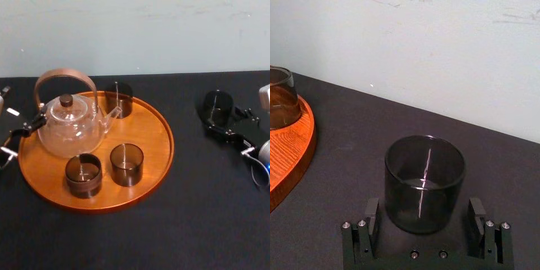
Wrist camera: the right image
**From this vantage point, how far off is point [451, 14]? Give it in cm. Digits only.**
29.1

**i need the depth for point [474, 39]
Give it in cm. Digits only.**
29.3

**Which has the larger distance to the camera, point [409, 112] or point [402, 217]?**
point [409, 112]

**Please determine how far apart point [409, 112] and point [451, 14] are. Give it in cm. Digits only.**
15.3

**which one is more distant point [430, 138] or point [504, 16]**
point [504, 16]

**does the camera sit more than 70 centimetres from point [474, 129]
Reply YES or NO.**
NO

